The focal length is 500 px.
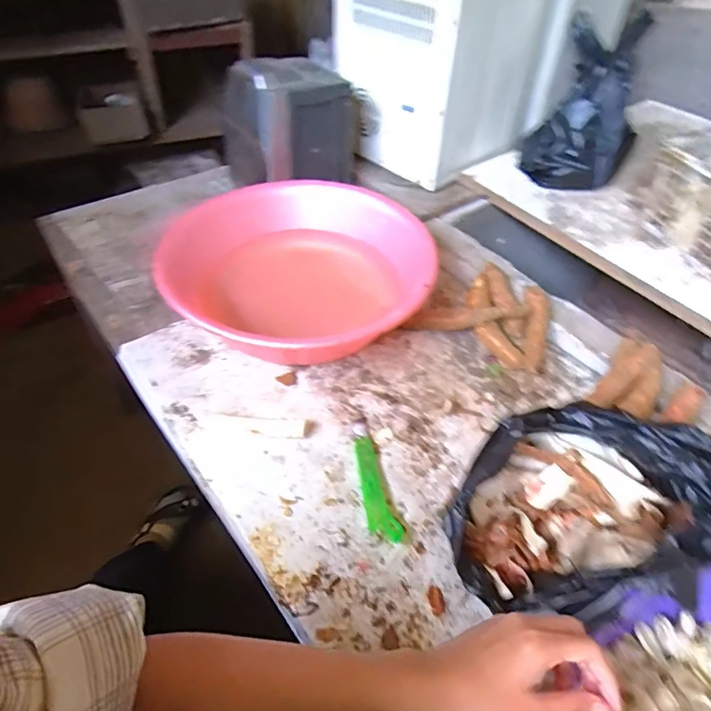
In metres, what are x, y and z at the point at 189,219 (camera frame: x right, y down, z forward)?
(-0.286, -0.234, 0.844)

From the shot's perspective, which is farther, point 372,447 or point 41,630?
point 372,447

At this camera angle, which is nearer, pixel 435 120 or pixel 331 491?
pixel 331 491

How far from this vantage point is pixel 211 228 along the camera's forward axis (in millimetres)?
856

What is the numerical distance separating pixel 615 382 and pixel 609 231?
37.4 centimetres

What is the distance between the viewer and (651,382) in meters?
0.686

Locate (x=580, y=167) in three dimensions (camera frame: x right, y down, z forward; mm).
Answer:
(453, -378, 988)

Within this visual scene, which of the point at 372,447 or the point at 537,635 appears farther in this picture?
the point at 372,447

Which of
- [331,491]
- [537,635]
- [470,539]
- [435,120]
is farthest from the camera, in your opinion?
[435,120]

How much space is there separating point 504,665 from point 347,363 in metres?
0.472

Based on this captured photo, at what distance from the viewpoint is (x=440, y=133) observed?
0.960 meters

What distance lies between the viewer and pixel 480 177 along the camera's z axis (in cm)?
105.1

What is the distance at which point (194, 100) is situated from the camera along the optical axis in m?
2.115

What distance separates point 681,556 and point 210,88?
7.571 feet

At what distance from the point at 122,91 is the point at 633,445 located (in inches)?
87.43

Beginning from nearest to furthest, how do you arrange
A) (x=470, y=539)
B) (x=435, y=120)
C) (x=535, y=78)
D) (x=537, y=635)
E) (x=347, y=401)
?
(x=537, y=635)
(x=470, y=539)
(x=347, y=401)
(x=435, y=120)
(x=535, y=78)

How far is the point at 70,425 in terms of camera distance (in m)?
1.341

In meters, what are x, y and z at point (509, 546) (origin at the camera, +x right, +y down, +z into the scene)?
(0.162, 0.200, 0.529)

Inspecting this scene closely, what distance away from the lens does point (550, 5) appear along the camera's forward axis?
96.4 centimetres

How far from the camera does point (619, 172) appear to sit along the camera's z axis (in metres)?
1.156

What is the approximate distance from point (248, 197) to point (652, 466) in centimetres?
74.0

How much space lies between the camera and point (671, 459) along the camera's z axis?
49.4 centimetres

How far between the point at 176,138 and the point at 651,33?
5.817 ft
